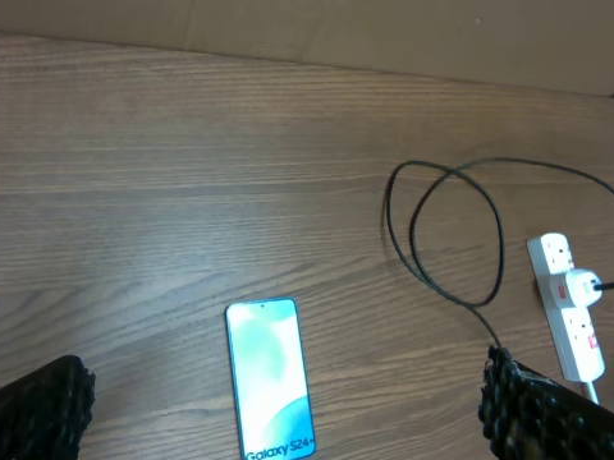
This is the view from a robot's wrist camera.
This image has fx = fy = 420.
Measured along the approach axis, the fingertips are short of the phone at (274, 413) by 22 cm.
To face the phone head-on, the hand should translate 2 cm to the left and 27 cm down.
